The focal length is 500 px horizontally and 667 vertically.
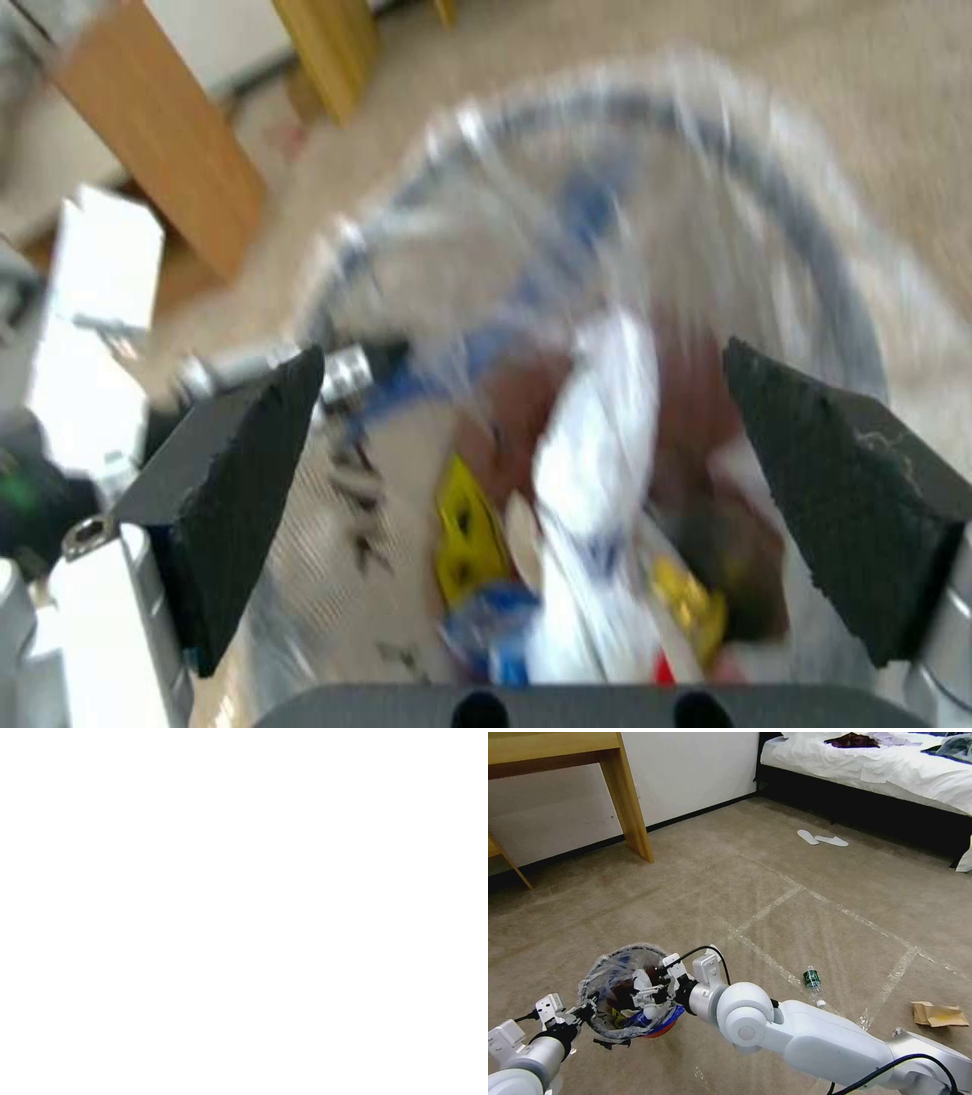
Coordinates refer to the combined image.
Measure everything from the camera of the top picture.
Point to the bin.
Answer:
(650, 96)

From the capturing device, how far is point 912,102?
0.675 m

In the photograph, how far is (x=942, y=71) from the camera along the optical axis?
0.678 metres

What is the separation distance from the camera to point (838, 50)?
0.786 metres

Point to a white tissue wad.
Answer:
(597, 435)

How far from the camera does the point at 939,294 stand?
53.4cm

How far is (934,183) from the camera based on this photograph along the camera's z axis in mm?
599

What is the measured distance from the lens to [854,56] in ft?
2.501

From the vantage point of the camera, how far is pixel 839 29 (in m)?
0.808

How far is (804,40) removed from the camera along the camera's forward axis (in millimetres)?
831
